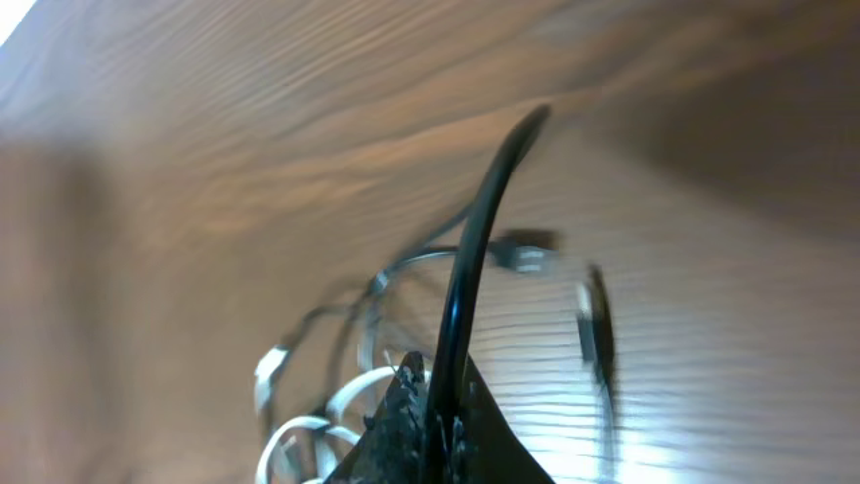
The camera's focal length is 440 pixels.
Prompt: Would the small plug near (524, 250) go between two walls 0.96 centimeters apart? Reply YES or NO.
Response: NO

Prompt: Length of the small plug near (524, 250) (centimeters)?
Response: 3 centimeters

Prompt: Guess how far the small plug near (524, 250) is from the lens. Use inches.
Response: 8 inches

